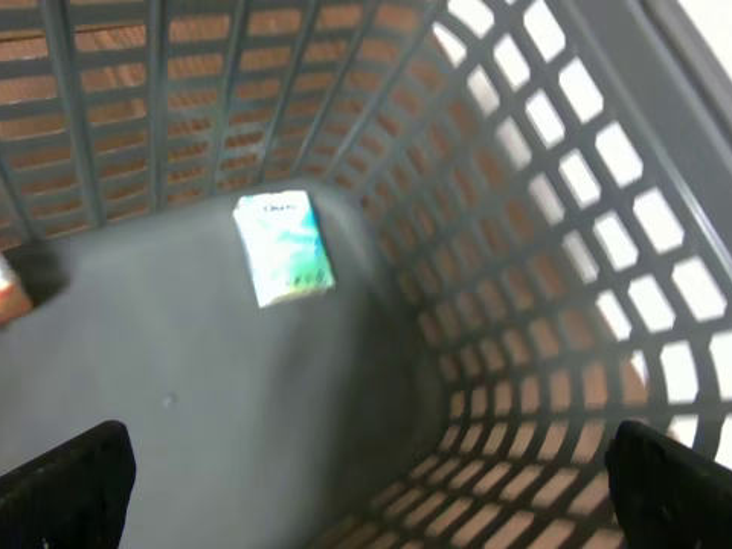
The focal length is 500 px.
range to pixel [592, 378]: 26.7cm
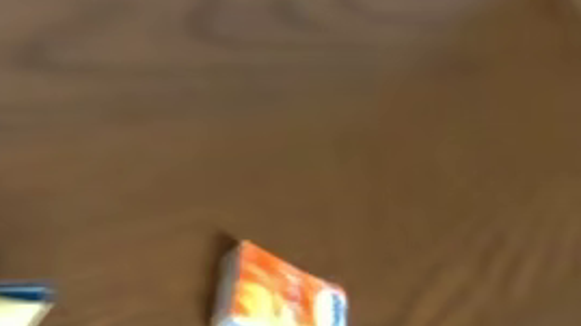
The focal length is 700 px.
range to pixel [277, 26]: 54.5cm
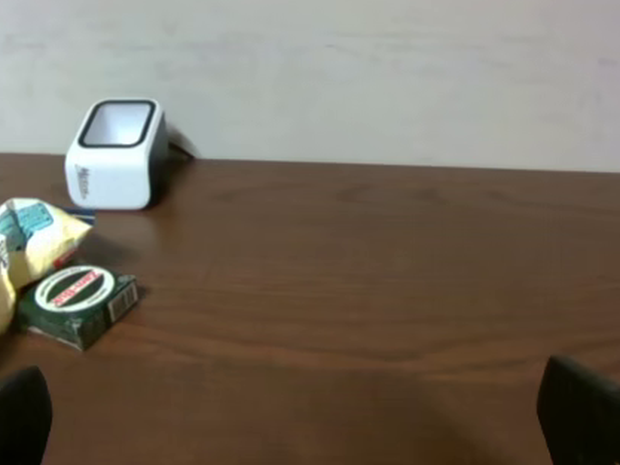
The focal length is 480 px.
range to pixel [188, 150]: 61.8cm
